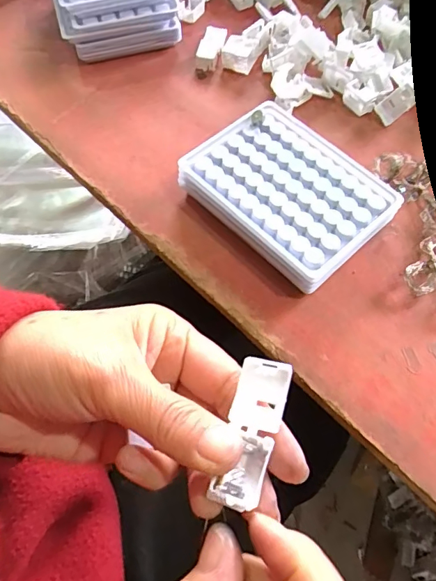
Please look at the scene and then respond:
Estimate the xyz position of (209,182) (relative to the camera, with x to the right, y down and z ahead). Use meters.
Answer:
(-0.006, -0.074, 0.316)

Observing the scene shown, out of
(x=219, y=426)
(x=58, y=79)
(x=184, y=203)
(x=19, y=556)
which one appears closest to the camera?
(x=219, y=426)

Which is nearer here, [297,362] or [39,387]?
[39,387]

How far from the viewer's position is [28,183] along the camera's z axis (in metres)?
0.776

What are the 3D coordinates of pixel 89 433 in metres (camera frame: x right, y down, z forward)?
(-0.055, 0.062, 0.198)

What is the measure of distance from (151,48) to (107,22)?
1.66 inches

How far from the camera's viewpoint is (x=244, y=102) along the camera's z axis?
0.388m

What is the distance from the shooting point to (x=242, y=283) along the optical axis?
31.1 centimetres

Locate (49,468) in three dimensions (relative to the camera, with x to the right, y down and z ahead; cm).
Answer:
(-10.8, 11.4, 29.5)

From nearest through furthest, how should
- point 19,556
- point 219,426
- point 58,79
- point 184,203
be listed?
point 219,426 → point 19,556 → point 184,203 → point 58,79

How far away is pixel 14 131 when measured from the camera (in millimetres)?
791

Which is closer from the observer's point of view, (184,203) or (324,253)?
(324,253)

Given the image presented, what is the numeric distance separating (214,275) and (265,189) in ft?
0.223

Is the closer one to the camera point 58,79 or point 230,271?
point 230,271

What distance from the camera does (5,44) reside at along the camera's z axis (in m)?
0.417

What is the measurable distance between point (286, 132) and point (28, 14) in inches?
11.80

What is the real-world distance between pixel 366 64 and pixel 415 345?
0.248 meters

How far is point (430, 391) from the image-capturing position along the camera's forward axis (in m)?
0.276

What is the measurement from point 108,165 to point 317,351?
20.9 cm

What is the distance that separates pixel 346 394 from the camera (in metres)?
0.273

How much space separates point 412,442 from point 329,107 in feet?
0.889

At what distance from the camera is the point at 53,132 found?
1.226ft

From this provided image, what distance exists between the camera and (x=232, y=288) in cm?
30.9
